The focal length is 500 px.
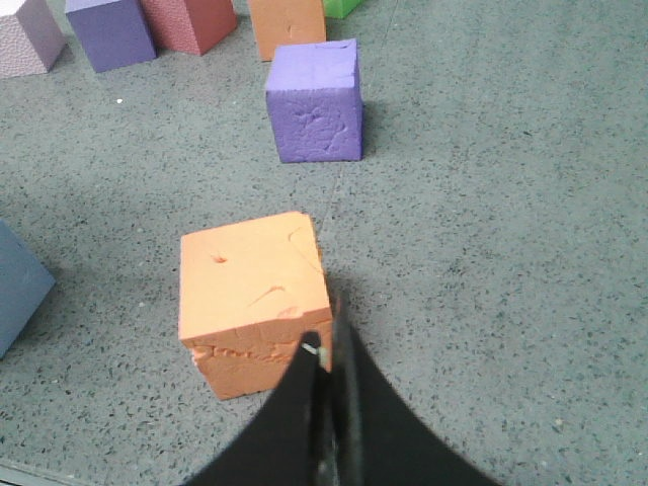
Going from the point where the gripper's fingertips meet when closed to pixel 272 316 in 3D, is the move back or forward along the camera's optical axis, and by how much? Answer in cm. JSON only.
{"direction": "forward", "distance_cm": 8.9}

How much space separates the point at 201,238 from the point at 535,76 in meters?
0.304

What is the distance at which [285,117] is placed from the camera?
332 millimetres

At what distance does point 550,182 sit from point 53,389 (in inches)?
12.27

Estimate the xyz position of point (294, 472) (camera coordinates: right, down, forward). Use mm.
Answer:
(-3, 30, 64)

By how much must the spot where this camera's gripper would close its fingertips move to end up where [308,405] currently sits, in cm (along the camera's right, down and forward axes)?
(-0.5, -0.4, -3.6)

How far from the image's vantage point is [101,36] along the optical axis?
464 mm

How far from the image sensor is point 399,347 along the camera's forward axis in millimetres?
254

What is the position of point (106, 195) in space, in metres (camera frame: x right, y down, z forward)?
(-0.154, -0.025, 0.361)

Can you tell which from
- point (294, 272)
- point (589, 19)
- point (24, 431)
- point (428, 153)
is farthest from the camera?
point (589, 19)

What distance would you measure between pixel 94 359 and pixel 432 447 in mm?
247

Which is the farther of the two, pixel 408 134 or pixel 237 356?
pixel 408 134

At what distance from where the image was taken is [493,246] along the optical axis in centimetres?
29.0

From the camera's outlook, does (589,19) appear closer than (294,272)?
No

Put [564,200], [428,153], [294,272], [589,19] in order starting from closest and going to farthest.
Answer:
[294,272] → [564,200] → [428,153] → [589,19]

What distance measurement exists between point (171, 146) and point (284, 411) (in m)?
0.346

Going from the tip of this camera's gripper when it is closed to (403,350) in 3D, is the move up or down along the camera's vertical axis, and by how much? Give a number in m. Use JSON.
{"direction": "down", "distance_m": 0.028}

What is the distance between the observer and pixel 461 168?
33.7cm

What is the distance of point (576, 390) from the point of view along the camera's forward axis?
0.230 meters

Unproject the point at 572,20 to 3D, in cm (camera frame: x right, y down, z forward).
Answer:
(22.4, -18.7, 44.8)

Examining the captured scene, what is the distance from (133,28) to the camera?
1.526ft

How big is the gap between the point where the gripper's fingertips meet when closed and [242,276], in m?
0.111

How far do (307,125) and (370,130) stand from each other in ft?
0.206

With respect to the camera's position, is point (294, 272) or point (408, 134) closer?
point (294, 272)

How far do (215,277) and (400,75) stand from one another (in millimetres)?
276

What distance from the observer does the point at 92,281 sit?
308 millimetres

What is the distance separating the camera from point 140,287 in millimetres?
301
